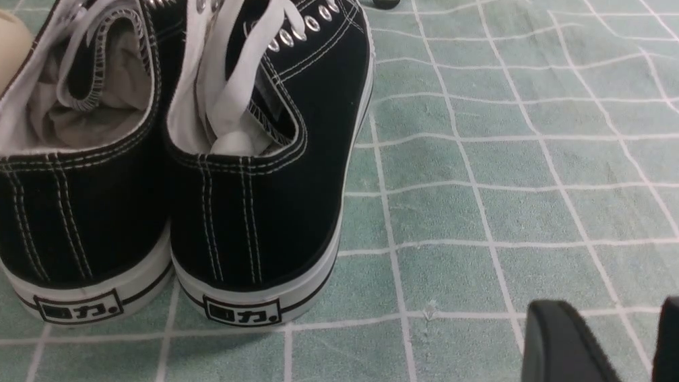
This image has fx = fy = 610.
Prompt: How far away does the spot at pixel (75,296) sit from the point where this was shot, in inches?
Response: approx. 9.4 in

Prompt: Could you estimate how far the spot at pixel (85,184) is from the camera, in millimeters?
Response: approx. 212 mm

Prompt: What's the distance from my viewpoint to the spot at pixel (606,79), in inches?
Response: approx. 16.1 in

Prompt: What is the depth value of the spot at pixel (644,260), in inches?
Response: approx. 11.2 in

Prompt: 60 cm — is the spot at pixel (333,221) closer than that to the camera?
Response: yes

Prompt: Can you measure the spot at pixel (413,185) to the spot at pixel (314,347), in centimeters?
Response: approx. 11.2 cm

